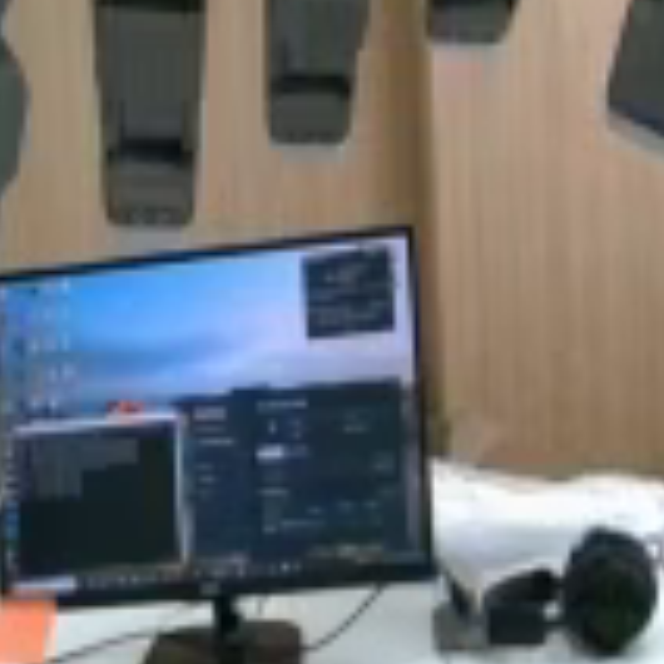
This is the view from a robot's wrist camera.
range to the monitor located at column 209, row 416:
1.050 m
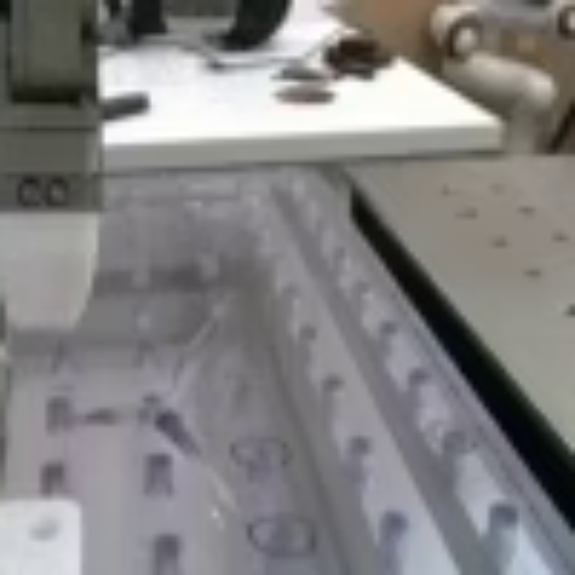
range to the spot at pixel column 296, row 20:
1.042 m
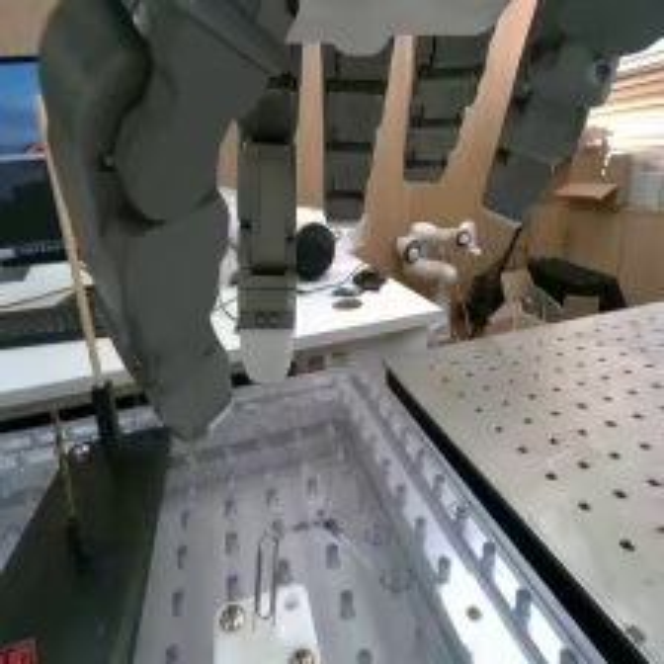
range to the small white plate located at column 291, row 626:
0.166 m
